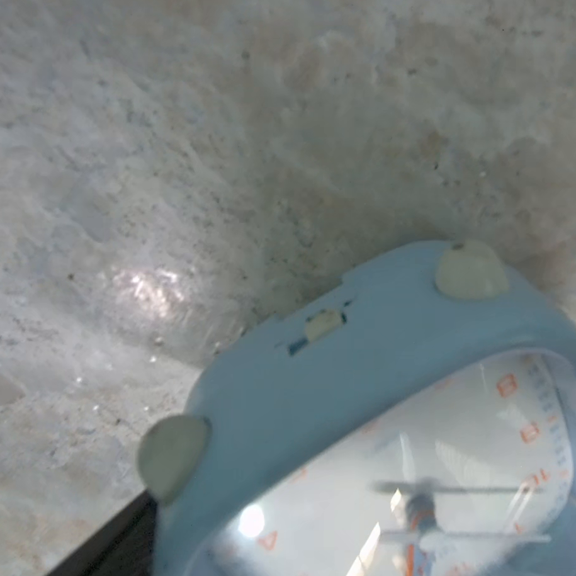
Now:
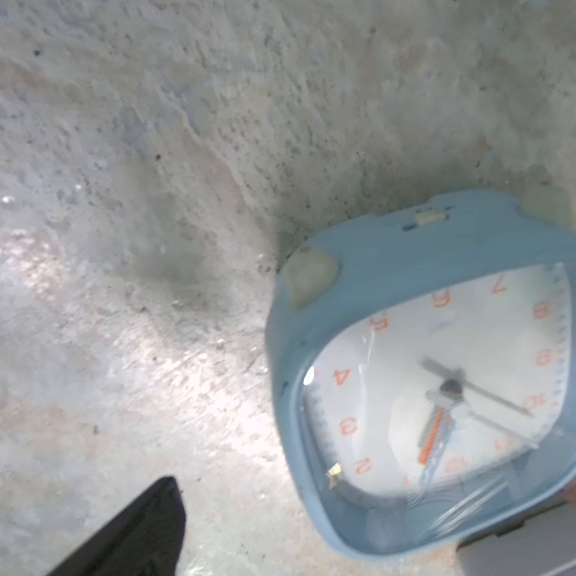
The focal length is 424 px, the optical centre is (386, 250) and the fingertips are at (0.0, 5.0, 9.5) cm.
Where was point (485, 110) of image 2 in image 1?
[424, 97]
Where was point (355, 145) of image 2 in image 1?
[274, 195]
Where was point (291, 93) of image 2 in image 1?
[178, 164]
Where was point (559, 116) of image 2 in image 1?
[534, 66]
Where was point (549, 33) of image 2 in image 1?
out of view
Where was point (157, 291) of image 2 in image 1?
[124, 401]
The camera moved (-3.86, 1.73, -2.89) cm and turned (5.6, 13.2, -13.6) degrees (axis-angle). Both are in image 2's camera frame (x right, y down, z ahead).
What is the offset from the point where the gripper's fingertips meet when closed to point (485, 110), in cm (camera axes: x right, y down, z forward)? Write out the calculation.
Same point in image 1: (424, 97)
Lens distortion: small
With the camera's turn undone = (424, 97) rotated by (-5.6, -13.2, 13.6) degrees = (356, 144)
Parallax in x = 356 - 485 = -129 px
Pixels from centre = 356 - 386 = -30 px
Depth = (focal length × move right - pixels from centre × move ahead) / parallax = (424 × (-3.86) - (-30) × (-2.89)) / (-129) = (-1636.64 - 86.7) / (-129) = -1723.34 / (-129) = 13.4 cm
Right of the camera ≈ 3.1 cm
Down from the camera ≈ -4.2 cm
From the fingertips = (right, down, depth) - fingertips = (3.1, -4.2, 13.4) - (0.0, 5.0, 9.5) = (3.1, -9.2, 3.9) cm
Would the fingertips close on that exact spot? no
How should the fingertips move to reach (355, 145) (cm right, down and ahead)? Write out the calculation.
Same point in image 1: (274, 195)
Lens distortion: small
With the camera's turn undone = (274, 195) rotated by (-5.6, -13.2, 13.6) degrees = (177, 195)
Parallax in x = 177 - 355 = -178 px
Pixels from centre = 177 - 386 = -209 px
Depth = (focal length × move right - pixels from centre × move ahead) / parallax = (424 × (-3.86) - (-209) × (-2.89)) / (-178) = (-1636.64 - 604.01) / (-178) = -2240.65 / (-178) = 12.6 cm
Right of the camera ≈ -0.9 cm
Down from the camera ≈ -2.9 cm
From the fingertips = (right, down, depth) - fingertips = (-0.9, -2.9, 12.6) - (0.0, 5.0, 9.5) = (-0.9, -7.9, 3.1) cm
Would the fingertips close on that exact spot? no
